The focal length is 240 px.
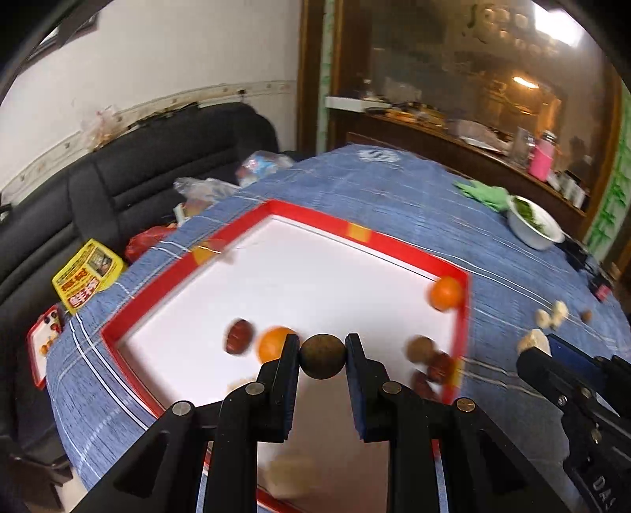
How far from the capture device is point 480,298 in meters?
0.239

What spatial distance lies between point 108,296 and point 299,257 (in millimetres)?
226

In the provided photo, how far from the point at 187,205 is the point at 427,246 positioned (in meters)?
0.803

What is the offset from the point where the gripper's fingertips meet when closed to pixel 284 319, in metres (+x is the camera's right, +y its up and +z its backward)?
(-0.028, 0.001, -0.075)

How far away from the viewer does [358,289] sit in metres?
0.237

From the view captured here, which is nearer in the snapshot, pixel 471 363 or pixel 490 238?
pixel 471 363

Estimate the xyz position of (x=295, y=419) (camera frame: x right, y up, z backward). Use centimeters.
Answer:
(-1.5, -9.5, -14.6)

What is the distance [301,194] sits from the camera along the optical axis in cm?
36.4

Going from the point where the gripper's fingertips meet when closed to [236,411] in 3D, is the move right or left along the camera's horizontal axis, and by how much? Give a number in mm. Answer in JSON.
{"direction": "left", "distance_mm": 25}

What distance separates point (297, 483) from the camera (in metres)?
0.113

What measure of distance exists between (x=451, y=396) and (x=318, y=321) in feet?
0.410

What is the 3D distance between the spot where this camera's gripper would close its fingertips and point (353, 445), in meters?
0.079

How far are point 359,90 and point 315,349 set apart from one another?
52.51 inches

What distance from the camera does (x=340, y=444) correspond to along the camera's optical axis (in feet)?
0.441

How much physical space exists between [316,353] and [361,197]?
1.099ft

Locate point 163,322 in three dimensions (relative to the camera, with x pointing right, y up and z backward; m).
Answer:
(-0.141, -0.039, -0.189)

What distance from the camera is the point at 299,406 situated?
0.500 feet

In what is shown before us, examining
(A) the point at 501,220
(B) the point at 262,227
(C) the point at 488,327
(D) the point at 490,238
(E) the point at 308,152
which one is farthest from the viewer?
(E) the point at 308,152

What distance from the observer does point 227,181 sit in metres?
0.967

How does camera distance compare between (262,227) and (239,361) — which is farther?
(262,227)

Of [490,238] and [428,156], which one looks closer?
[490,238]

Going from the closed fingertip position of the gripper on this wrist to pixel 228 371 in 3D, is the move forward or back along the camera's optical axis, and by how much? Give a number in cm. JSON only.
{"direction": "forward", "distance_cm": 3.6}

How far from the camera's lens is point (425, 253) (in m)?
0.244

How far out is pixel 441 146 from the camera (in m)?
0.695

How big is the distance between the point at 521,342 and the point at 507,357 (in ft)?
0.123

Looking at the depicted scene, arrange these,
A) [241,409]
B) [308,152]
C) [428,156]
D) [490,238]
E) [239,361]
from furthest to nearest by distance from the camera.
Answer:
[308,152] → [428,156] → [490,238] → [239,361] → [241,409]

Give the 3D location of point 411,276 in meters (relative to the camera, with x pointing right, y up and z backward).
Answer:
(0.104, 0.005, -0.255)
